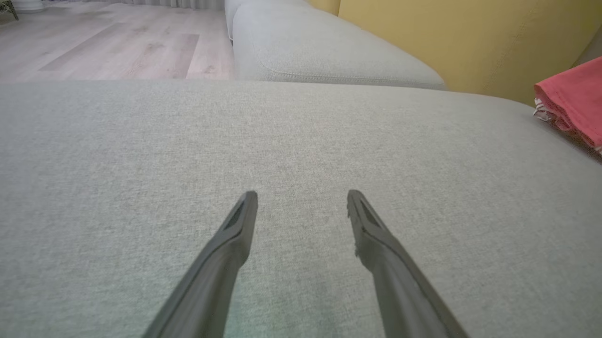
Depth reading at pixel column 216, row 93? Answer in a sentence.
From where the picture was taken, pixel column 216, row 93 is about 27.4 centimetres away.

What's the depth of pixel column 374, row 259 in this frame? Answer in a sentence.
Pixel column 374, row 259 is at a depth of 7.8 centimetres.

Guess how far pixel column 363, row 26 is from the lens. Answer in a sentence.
The camera's distance to pixel column 363, row 26 comes out to 110.7 centimetres.

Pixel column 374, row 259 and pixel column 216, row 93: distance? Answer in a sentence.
A string stretched from pixel column 374, row 259 to pixel column 216, row 93 would measure 26.7 centimetres.

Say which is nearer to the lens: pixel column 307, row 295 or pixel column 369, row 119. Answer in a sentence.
Of pixel column 307, row 295 and pixel column 369, row 119, the shallower in depth is pixel column 307, row 295.

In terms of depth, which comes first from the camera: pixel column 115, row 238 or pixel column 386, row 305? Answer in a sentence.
Between pixel column 115, row 238 and pixel column 386, row 305, the one more in the foreground is pixel column 386, row 305.

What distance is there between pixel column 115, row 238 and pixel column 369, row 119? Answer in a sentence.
Pixel column 369, row 119 lies at a distance from pixel column 115, row 238 of about 24.9 centimetres.

